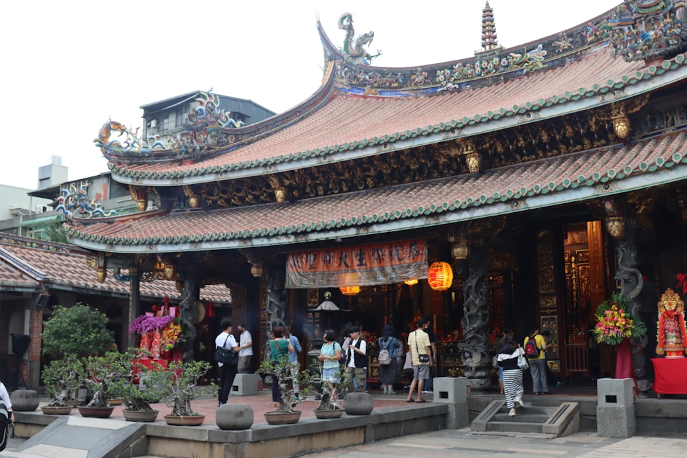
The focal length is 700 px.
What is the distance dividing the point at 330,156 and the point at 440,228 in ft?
10.4

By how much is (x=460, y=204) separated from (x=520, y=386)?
3313 mm

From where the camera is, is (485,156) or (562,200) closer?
(562,200)

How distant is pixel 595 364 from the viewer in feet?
50.1

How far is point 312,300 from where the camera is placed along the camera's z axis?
59.2ft

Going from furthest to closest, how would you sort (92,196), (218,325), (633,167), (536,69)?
1. (92,196)
2. (218,325)
3. (536,69)
4. (633,167)

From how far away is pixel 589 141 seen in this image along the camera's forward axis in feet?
43.8

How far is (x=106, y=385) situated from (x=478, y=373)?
672 cm

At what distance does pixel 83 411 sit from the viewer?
1112cm

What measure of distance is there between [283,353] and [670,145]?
24.2ft

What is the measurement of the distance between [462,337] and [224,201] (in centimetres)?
703

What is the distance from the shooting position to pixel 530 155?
14.2m

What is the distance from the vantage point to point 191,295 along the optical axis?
17.3 meters

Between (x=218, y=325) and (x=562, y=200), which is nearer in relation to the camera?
(x=562, y=200)

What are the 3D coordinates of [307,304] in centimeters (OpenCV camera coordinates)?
(-93, 196, 1823)

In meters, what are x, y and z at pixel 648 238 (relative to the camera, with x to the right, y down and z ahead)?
(5.71, 0.18, 13.16)

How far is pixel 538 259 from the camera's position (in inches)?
603

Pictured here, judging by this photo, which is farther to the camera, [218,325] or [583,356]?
[218,325]

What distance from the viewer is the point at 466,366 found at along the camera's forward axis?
13625mm

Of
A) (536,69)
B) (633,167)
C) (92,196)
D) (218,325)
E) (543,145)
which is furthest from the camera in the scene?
(92,196)

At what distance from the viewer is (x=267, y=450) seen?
371 inches

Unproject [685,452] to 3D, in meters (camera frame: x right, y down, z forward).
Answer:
(4.44, 2.91, 9.15)

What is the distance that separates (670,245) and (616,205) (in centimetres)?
267
